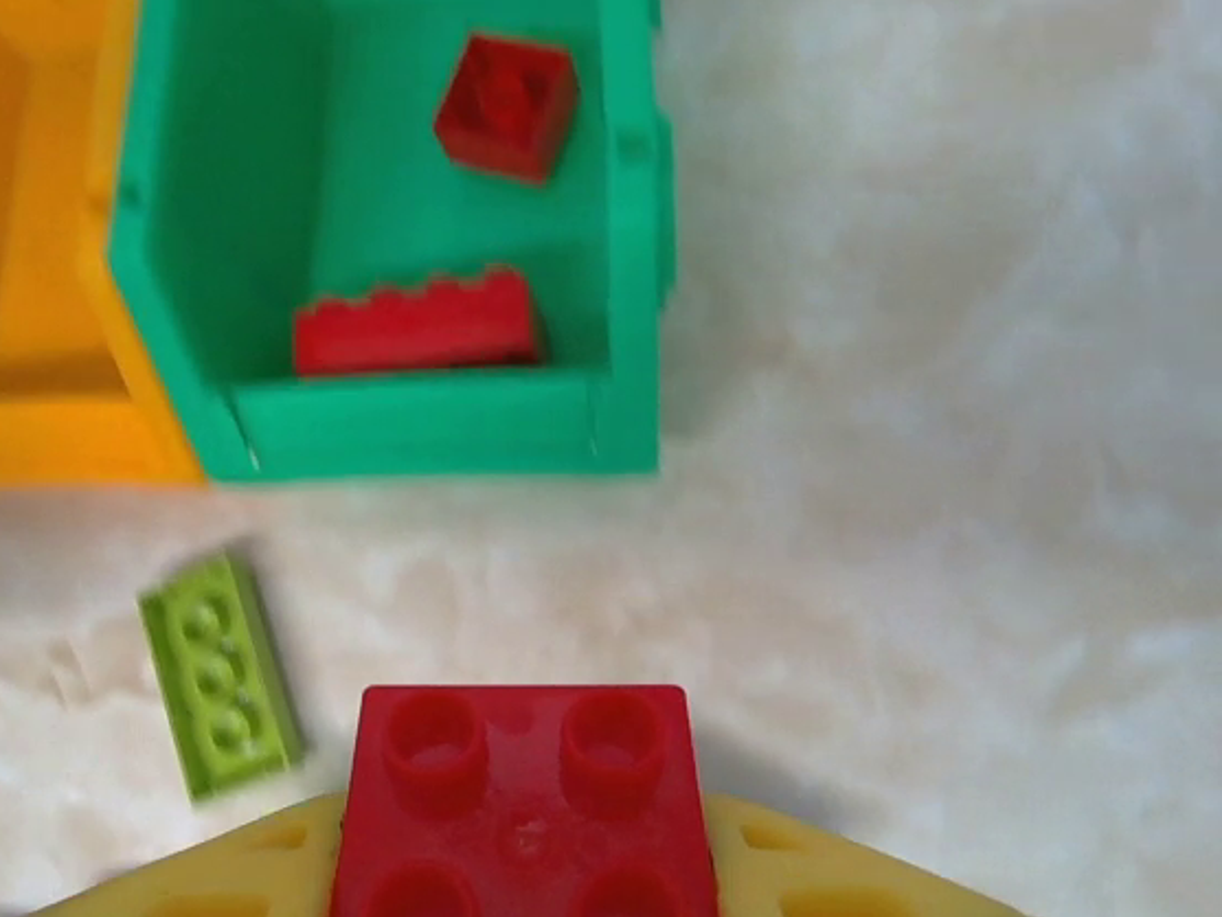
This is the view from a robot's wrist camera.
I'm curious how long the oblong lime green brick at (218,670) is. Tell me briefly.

Somewhere around 2.5 inches.

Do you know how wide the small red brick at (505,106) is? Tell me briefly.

Around 1.4 inches, I'd say.

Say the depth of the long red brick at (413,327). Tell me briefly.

Depth: 8.8 inches.

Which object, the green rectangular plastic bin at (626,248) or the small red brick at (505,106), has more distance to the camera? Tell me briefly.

The small red brick is further away.

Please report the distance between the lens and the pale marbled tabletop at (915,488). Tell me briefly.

8.7 inches or so.

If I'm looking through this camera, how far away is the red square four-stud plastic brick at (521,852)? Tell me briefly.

Maybe 3.0 inches.

